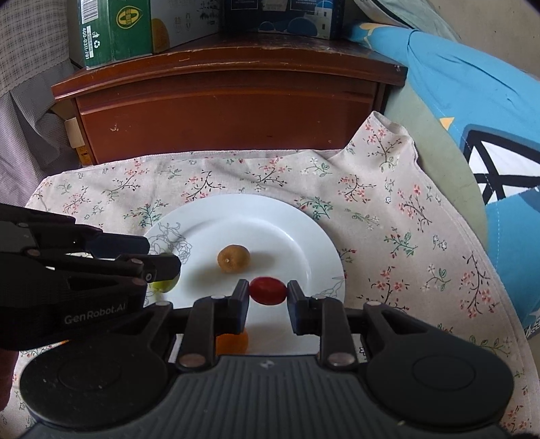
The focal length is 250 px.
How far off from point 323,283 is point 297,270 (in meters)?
0.029

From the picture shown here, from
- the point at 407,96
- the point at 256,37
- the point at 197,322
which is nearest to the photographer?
the point at 197,322

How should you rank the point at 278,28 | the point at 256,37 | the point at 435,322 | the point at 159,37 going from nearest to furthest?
the point at 435,322
the point at 159,37
the point at 256,37
the point at 278,28

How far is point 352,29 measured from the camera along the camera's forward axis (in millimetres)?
384

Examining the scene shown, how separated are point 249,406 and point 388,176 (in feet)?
1.040

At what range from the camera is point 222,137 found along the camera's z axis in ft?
1.116

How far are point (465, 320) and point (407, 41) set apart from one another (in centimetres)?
32.8

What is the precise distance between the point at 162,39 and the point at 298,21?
0.281 m

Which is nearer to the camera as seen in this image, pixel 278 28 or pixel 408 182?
pixel 408 182

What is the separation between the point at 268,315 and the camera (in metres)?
0.206

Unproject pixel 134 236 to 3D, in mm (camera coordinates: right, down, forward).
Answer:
(-105, 13, 177)

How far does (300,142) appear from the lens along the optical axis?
352 mm

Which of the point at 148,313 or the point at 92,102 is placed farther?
the point at 92,102

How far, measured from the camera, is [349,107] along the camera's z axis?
310 millimetres

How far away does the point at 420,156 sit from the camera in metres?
0.246

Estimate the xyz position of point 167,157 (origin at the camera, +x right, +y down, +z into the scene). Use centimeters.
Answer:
(-15.3, -9.3, 34.7)

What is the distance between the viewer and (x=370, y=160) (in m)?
0.317

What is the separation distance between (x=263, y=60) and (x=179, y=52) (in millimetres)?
98

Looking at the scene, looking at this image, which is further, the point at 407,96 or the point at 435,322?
the point at 407,96

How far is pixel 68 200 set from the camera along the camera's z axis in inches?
11.76

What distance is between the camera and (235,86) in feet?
0.930

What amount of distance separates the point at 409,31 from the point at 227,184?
13.14 inches

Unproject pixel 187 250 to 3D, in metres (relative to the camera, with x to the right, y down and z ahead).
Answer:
(-0.084, 0.032, 0.247)
